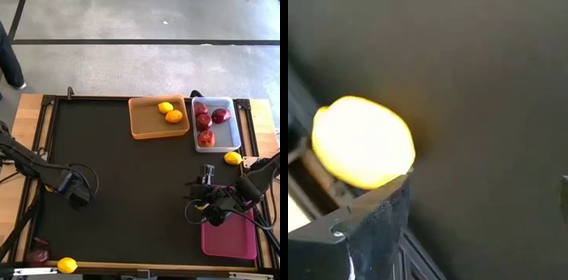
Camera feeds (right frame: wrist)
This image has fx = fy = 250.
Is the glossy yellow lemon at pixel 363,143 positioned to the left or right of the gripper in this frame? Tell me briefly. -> The glossy yellow lemon at pixel 363,143? left.
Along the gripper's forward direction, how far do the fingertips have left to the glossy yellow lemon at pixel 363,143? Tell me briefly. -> Estimated 8.1 centimetres.
